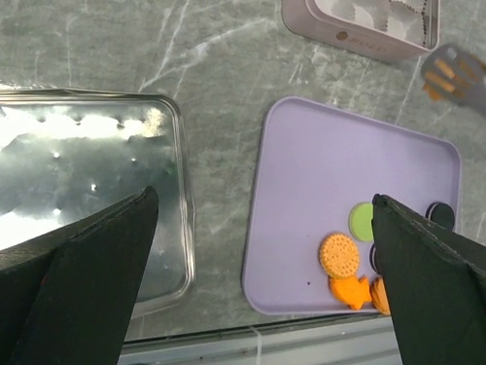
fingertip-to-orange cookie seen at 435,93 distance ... 11.1 inches
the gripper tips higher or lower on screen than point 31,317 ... higher
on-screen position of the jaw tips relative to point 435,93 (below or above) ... below
